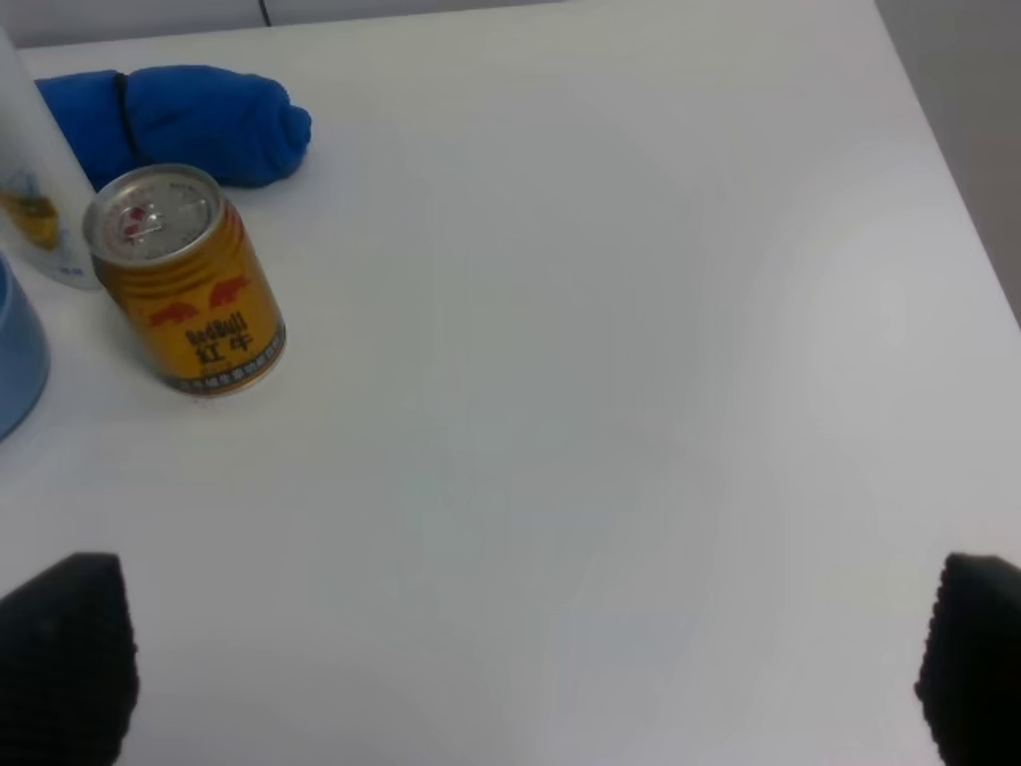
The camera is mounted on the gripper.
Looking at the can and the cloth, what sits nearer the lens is the can.
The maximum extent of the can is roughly 108 mm.
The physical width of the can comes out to 63 mm.
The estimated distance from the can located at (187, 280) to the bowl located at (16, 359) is 103 mm.
